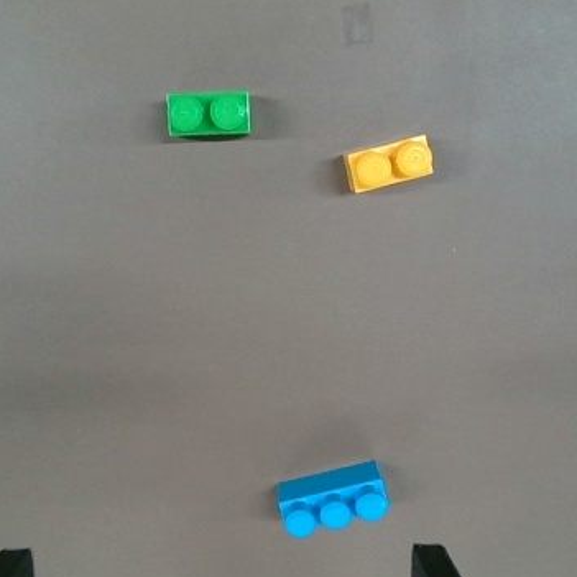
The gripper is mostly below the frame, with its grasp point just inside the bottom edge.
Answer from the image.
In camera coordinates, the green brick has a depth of 47 cm.
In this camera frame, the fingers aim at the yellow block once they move up.
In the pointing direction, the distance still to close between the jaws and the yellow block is 33 cm.
